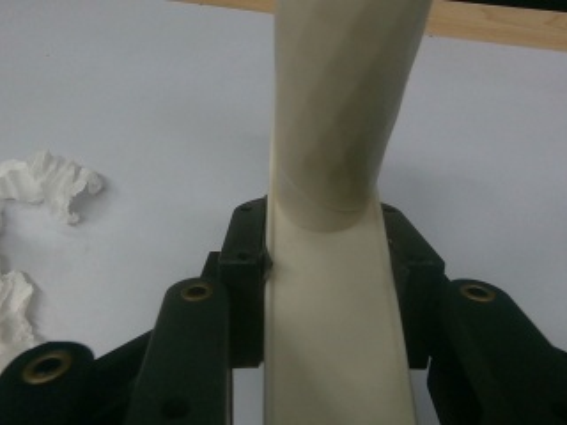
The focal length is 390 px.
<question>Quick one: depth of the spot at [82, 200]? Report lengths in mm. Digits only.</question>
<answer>215</answer>
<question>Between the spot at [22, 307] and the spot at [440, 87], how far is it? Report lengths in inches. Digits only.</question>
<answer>10.5</answer>
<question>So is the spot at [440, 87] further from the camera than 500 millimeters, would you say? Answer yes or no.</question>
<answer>no</answer>
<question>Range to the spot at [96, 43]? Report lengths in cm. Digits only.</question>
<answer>31.9</answer>
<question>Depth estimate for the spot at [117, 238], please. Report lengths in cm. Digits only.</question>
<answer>19.8</answer>
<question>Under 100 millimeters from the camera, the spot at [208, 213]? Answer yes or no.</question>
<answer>no</answer>
